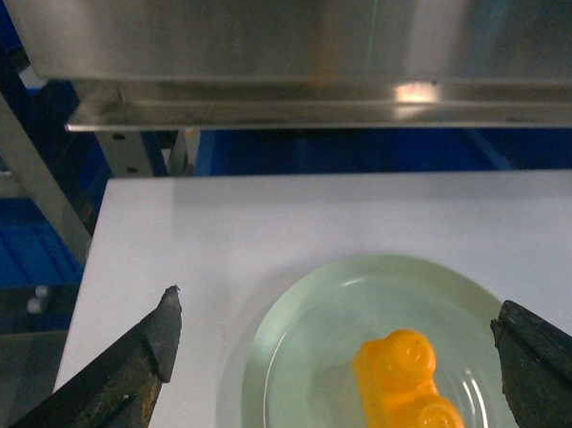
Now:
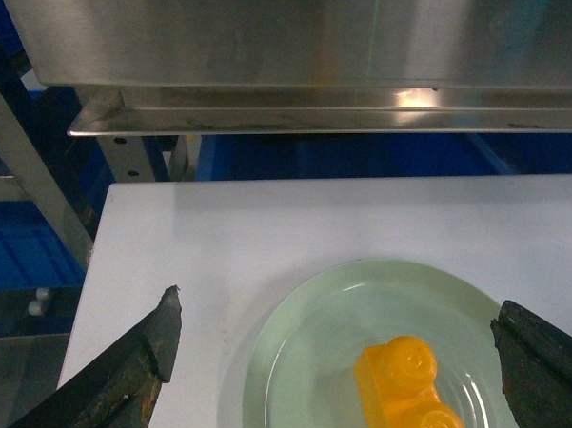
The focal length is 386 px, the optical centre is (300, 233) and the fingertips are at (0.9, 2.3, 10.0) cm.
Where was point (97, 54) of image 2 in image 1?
[94, 48]
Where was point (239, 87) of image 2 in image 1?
[237, 81]
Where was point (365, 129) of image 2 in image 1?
[365, 124]
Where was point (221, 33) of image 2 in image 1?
[219, 26]
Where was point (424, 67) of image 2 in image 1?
[423, 61]
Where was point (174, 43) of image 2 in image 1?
[172, 36]
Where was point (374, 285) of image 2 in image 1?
[373, 280]
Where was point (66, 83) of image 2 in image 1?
[63, 76]
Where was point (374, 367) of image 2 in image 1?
[373, 361]
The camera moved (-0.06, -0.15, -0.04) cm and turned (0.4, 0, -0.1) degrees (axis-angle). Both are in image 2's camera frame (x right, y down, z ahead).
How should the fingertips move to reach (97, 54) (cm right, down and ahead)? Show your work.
Same point in image 1: (94, 48)
Lens distortion: small
With the camera's turn undone = (94, 48) rotated by (-0.4, 0, 0.1) degrees = (95, 51)
Shift in y = 51 - 54 = -3 px, too small to triangulate
Estimated depth ~ 20.1 cm
Right of the camera = (x - centre x) * depth / focal length = (97 - 300) * 20.1 / 386 = -10.6 cm
Down from the camera = (y - centre y) * depth / focal length = (54 - 233) * 20.1 / 386 = -9.3 cm
Offset = (right, down, depth) - fingertips = (-10.6, -9.3, 20.1) - (0.9, 2.3, 10.0) = (-11.5, -11.6, 10.1) cm
Between the fingers? no
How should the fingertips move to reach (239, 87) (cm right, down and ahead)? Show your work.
Same point in image 1: (237, 81)
Lens distortion: small
With the camera's turn undone = (237, 81) rotated by (-0.4, 0, 0.1) degrees = (237, 84)
Shift in y = 84 - 87 = -3 px, too small to triangulate
Estimated depth ~ 21.8 cm
Right of the camera ~ -3.4 cm
Down from the camera ~ -8.4 cm
Offset = (right, down, depth) - fingertips = (-3.4, -8.4, 21.8) - (0.9, 2.3, 10.0) = (-4.3, -10.7, 11.8) cm
Between the fingers? no
